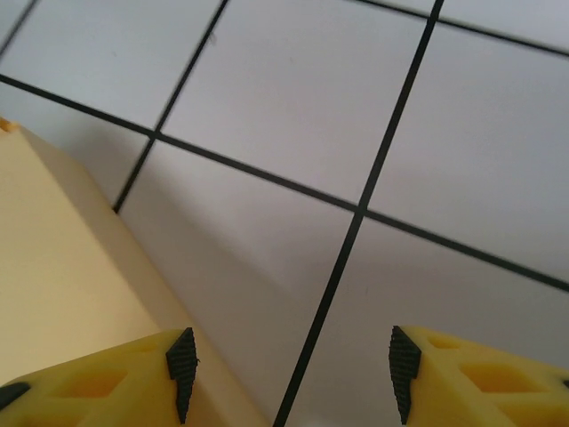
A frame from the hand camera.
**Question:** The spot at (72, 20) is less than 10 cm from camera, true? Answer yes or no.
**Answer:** no

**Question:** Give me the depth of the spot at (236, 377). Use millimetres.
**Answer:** 135 mm

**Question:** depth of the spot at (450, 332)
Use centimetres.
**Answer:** 13.3 cm

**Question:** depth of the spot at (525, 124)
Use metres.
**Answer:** 0.149 m

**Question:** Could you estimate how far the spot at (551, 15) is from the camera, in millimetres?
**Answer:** 159 mm

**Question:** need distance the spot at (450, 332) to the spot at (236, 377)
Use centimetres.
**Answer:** 8.4 cm

